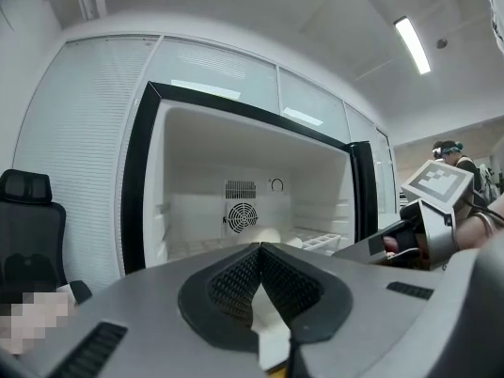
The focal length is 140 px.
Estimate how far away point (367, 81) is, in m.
2.234
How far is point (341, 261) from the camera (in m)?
0.070
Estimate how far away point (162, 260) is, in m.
0.121
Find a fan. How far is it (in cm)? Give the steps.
Location: (243, 215)
Opposite edges: (229, 223), (254, 209)
Size in pixels = sqrt((254 - 229)^2 + (223 - 209)^2) = 29 px
Real size ≈ 7.4 cm
Depth = focal length * real size / size in pixels = 140 * 7.4 / 29 = 35.7 cm
